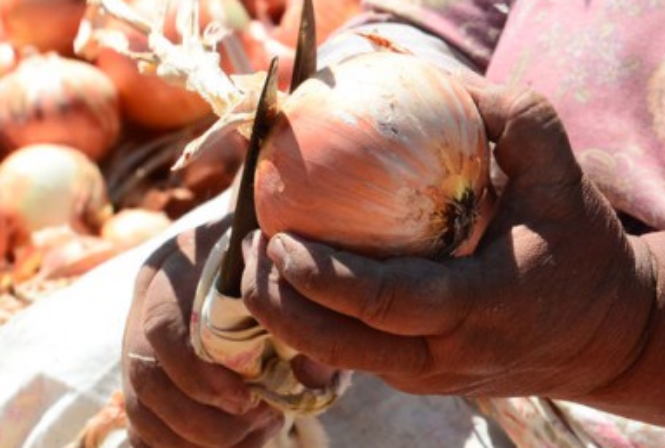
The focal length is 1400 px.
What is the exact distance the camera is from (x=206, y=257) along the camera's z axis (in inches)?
51.4

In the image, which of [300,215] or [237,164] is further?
[237,164]

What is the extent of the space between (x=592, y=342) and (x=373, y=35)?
30 cm

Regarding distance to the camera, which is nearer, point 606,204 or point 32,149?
point 606,204

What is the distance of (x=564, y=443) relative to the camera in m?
1.26

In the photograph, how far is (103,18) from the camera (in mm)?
2372

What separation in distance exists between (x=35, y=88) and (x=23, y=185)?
0.62 feet

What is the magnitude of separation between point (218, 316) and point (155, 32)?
27 centimetres

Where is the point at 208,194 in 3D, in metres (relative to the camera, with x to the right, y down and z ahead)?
(-0.21, -0.05, 2.40)

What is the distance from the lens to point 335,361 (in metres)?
0.94

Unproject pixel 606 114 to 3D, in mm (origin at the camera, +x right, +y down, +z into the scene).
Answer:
(256, -103, 1313)

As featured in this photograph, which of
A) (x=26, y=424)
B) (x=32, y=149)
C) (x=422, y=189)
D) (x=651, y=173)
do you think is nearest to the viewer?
(x=422, y=189)

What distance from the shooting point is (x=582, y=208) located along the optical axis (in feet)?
3.11

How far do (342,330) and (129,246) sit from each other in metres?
1.34

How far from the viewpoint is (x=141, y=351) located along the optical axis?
128 centimetres

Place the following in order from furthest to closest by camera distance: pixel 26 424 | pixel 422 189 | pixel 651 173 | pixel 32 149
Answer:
pixel 32 149 > pixel 26 424 > pixel 651 173 > pixel 422 189

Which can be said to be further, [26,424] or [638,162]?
[26,424]

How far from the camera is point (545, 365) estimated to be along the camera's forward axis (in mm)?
972

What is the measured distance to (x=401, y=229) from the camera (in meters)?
0.93

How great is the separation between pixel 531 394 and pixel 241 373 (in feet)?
0.93

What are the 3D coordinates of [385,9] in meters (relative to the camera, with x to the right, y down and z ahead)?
(0.06, -0.25, 1.61)

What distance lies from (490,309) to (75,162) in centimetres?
151

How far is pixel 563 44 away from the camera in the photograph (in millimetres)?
1356
